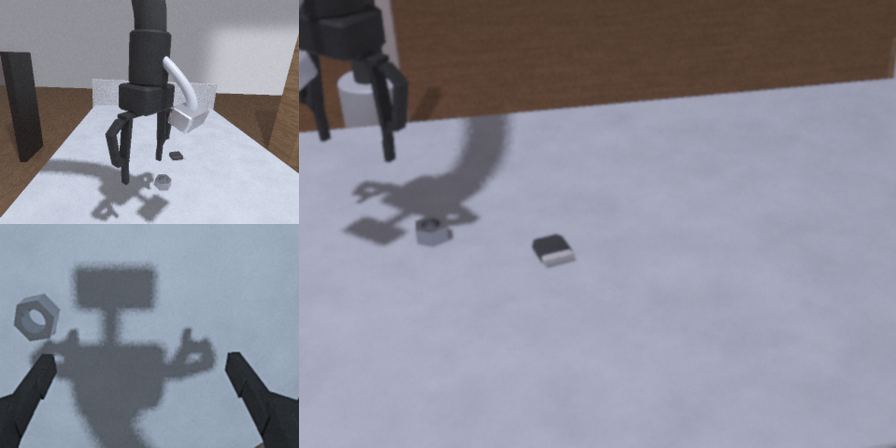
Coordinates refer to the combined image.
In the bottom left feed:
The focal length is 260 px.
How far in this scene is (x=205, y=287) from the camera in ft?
0.640

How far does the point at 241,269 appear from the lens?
0.190 m

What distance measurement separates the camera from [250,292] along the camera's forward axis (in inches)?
7.84

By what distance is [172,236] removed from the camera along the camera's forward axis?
0.176 m

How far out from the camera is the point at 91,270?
18.4cm

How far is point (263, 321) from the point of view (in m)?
0.212

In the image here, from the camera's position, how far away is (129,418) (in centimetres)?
25.2
